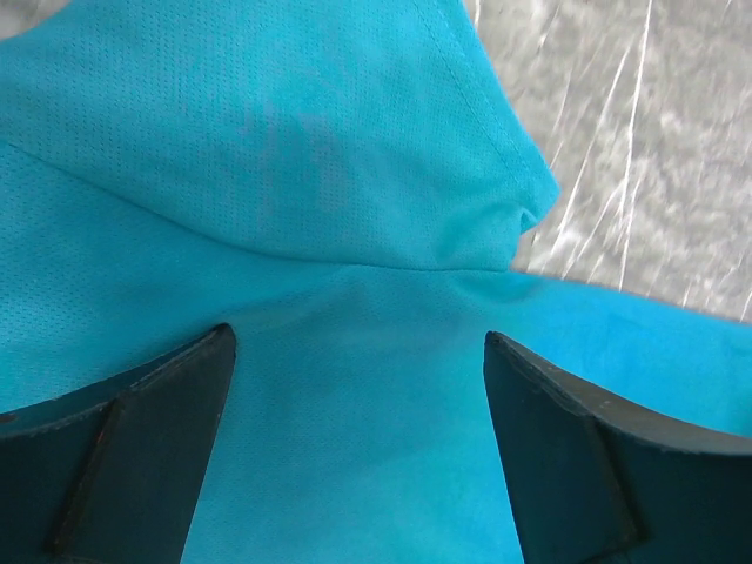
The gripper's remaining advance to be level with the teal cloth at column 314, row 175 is 4.0 centimeters.
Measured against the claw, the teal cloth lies left.
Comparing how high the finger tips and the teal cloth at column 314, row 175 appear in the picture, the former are lower.
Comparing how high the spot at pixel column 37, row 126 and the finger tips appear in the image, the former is higher.
